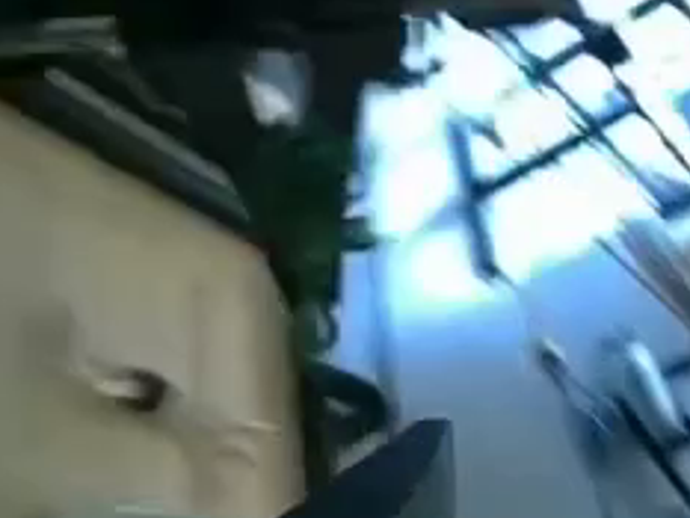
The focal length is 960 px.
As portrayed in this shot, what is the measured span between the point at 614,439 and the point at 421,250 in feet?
3.581

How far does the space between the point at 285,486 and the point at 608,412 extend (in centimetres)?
304.4

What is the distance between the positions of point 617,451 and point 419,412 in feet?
3.894

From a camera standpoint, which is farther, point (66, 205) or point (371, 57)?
point (66, 205)

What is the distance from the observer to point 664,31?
420.5cm

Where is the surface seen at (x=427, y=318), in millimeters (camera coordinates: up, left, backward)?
(-174, -250, -2810)

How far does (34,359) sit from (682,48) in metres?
4.170

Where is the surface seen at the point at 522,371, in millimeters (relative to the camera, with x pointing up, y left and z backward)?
(-376, -595, -3147)

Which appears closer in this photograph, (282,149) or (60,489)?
(282,149)

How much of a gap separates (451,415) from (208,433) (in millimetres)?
2119

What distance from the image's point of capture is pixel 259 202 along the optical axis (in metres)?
0.266

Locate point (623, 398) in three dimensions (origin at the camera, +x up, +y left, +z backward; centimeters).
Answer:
(-52.8, -104.9, -348.9)

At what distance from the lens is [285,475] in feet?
2.071

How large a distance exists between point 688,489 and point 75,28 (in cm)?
372.3

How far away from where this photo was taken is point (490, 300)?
3.187m

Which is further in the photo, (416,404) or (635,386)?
(635,386)

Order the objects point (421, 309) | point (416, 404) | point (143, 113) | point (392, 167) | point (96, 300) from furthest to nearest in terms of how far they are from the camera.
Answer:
point (392, 167)
point (421, 309)
point (416, 404)
point (143, 113)
point (96, 300)

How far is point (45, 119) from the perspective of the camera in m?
0.620

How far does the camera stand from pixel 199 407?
0.604 metres

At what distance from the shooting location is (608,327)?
3.932m

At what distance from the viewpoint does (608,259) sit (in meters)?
4.269

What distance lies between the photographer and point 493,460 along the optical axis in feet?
8.899

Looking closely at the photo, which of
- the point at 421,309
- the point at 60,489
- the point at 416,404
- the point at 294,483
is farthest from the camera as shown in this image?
the point at 421,309
